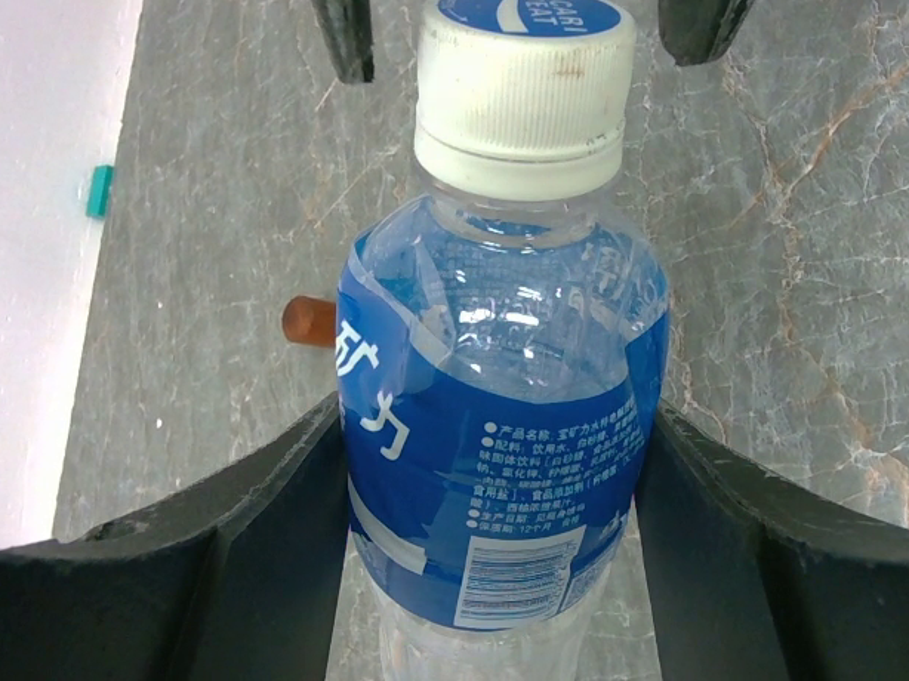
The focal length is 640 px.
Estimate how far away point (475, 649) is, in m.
0.135
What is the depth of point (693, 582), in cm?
9.9
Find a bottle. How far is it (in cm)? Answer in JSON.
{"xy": [502, 321], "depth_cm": 9.5}
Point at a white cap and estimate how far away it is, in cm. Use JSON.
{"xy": [524, 48], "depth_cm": 7.6}
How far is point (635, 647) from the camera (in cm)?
27.8
